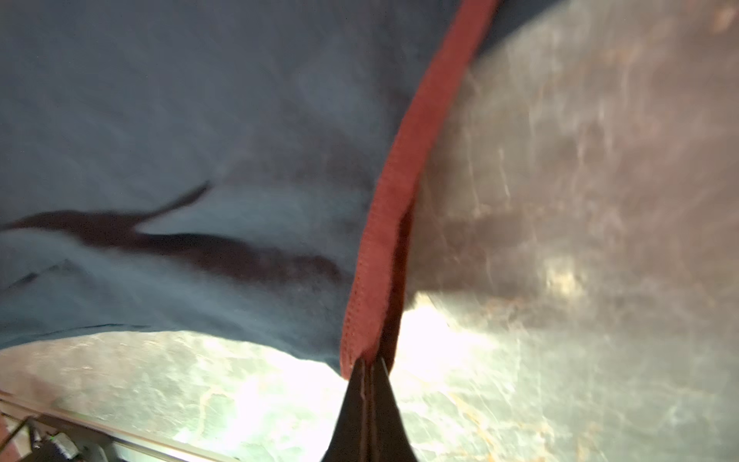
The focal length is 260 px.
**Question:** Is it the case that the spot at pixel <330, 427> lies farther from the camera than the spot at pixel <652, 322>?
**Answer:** Yep.

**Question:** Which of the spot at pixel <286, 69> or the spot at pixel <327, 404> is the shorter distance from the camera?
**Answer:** spot at pixel <286, 69>

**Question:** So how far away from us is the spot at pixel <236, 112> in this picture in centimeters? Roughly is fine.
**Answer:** 12

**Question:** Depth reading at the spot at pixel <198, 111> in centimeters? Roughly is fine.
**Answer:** 13

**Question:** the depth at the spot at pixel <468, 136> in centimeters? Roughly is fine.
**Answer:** 10

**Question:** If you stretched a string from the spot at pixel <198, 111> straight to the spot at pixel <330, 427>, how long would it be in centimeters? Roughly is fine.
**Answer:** 19

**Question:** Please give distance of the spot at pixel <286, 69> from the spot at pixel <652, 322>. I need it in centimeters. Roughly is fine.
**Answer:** 17

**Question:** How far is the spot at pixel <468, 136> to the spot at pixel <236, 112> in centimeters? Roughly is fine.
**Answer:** 10

